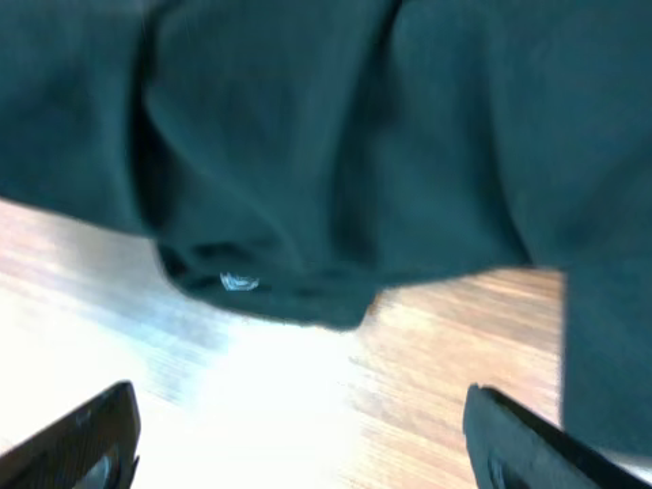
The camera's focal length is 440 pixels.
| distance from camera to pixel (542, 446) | 7 centimetres |
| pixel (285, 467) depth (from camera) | 26 centimetres |
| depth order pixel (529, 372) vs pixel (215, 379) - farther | pixel (215, 379) |
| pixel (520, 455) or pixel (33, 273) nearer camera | pixel (520, 455) |
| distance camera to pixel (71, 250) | 29 centimetres |
